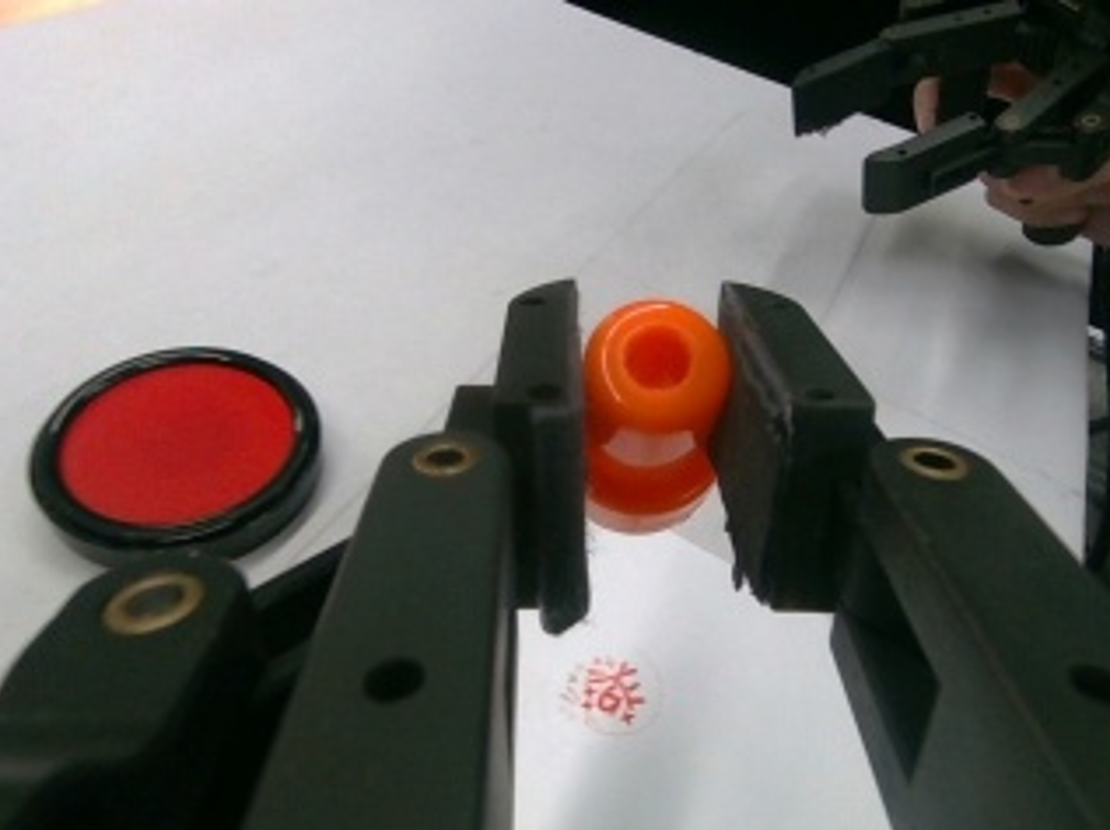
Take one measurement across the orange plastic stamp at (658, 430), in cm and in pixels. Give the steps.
True size ≈ 3.1 cm
Opposite edges: (658, 302), (658, 527)
Size in the image = 527 - 302 = 225 px
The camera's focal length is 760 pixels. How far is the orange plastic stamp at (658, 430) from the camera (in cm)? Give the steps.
Distance from the camera = focal length × true size / size in the image = 760 × 3.1 / 225 = 10.5 cm
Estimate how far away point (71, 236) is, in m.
0.26
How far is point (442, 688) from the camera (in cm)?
5.0
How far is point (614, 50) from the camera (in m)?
0.46
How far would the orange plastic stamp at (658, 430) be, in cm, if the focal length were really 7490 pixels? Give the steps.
Distance from the camera = focal length × true size / size in the image = 7490 × 3.1 / 225 = 103.2 cm
